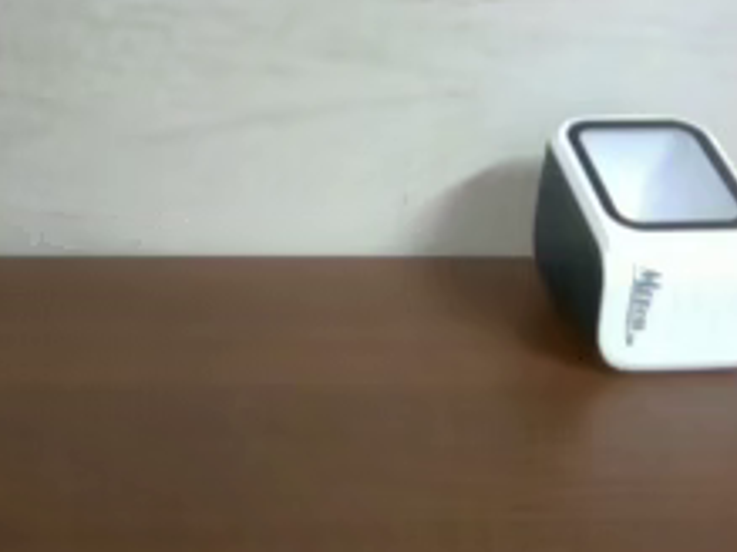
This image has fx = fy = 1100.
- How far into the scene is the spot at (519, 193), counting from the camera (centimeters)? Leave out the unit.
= 65.2
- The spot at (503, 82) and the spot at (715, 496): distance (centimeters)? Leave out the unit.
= 26.6
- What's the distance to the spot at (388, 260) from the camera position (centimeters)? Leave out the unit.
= 64.3
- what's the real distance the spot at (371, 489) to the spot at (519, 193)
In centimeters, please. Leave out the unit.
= 26.8
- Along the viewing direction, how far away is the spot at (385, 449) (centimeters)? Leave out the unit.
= 46.0
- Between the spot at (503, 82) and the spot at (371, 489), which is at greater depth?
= spot at (503, 82)
